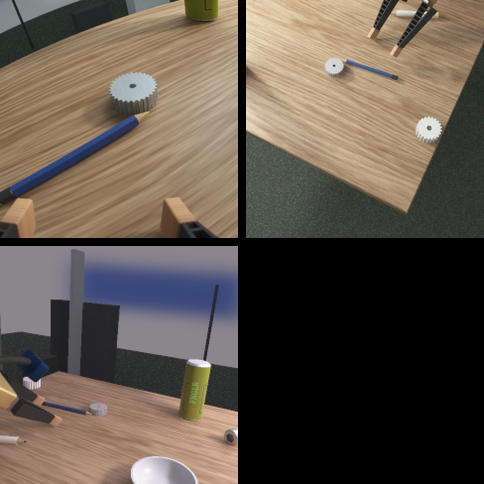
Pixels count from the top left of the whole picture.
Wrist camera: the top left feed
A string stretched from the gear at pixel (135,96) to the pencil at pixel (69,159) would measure 6.9 centimetres.
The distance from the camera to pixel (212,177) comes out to 12.4 centimetres.
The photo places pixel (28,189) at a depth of 13.2 centimetres.
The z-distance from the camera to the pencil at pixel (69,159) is 14.2 centimetres.
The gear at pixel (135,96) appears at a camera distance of 16.7 centimetres.
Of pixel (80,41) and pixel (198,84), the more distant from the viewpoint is pixel (80,41).
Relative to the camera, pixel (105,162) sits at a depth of 14.6 centimetres.
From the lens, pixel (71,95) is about 20.7 centimetres away.
